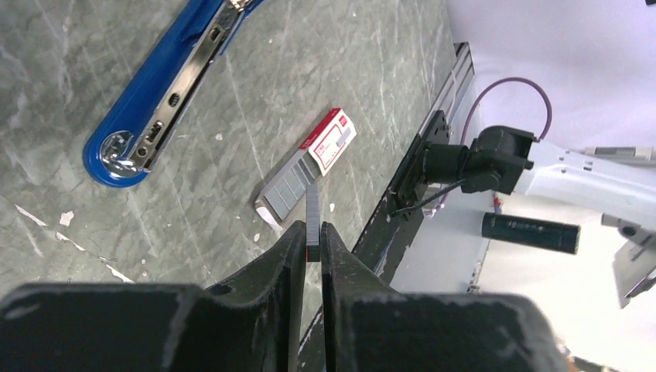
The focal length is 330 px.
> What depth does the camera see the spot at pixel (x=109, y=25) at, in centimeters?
~19.7 cm
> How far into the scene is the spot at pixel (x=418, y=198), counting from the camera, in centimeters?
~51.4 cm
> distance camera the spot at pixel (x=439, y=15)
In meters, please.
~0.548 m
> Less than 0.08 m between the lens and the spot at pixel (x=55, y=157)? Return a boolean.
false
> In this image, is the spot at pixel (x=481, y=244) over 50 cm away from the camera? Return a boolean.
true
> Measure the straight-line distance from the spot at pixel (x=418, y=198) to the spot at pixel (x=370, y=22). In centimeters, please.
~25.8 cm
